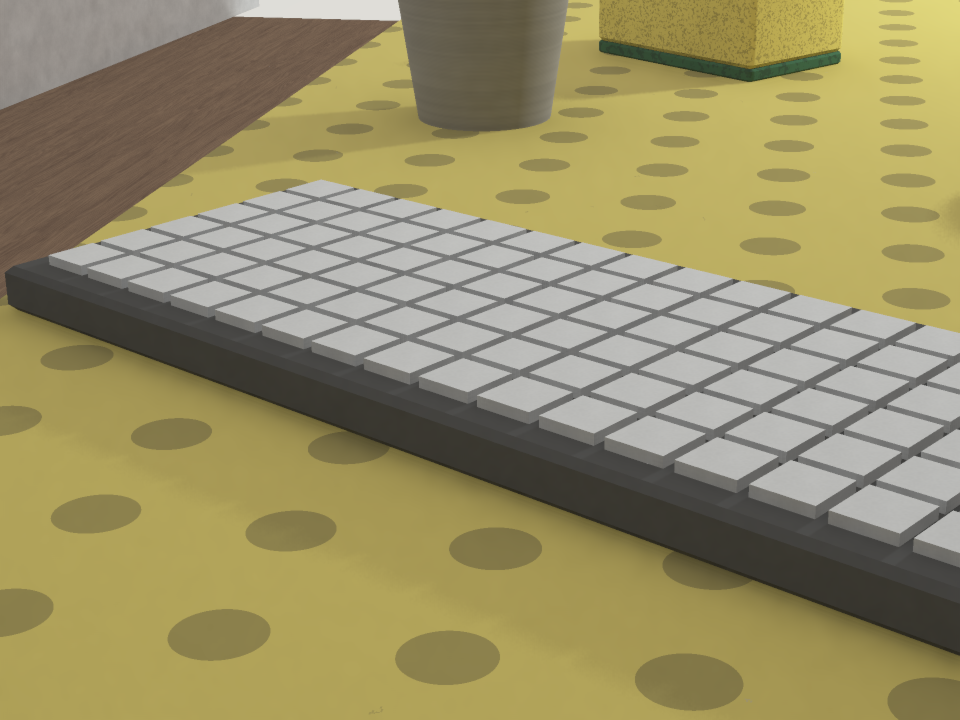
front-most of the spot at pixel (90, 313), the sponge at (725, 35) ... the spot at pixel (90, 313)
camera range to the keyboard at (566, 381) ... 41.6 cm
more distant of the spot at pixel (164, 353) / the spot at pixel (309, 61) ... the spot at pixel (309, 61)
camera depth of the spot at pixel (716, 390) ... 40.9 cm
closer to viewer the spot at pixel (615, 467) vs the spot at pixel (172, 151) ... the spot at pixel (615, 467)
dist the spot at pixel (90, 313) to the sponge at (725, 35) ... 41.8 cm
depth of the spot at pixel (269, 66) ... 479.7 cm
